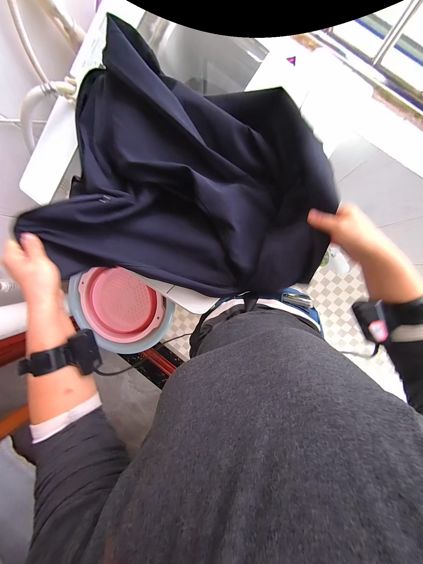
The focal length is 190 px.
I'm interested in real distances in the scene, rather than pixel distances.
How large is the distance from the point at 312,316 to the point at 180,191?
0.38 metres

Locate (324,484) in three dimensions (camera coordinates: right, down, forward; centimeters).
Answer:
(7.4, 13.3, 12.7)

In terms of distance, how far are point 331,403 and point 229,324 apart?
0.21 m

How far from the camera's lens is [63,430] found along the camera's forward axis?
282 mm

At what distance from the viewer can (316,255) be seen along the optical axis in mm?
344

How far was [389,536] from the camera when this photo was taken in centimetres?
10.4

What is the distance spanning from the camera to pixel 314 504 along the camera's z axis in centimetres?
12.1

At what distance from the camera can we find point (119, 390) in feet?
4.75

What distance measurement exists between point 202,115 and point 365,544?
49.8cm

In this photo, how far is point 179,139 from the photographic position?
344mm

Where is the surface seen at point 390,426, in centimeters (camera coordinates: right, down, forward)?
(13.4, 10.8, 14.6)

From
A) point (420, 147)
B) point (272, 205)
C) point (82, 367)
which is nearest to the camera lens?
point (82, 367)

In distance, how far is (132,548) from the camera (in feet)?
0.48

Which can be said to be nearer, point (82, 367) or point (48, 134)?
point (82, 367)

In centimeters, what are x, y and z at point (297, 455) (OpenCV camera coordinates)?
(6.4, 12.9, 14.4)

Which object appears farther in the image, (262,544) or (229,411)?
(229,411)

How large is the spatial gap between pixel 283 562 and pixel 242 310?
30.9 centimetres

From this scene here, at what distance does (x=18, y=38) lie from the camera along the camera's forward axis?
1.255 ft

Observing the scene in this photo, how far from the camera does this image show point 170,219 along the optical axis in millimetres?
391

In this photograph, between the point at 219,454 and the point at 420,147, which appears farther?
the point at 420,147

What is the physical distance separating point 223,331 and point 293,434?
21.6 centimetres

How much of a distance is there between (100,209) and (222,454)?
0.37m

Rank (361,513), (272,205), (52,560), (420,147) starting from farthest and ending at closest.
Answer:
(420,147) > (272,205) > (52,560) > (361,513)
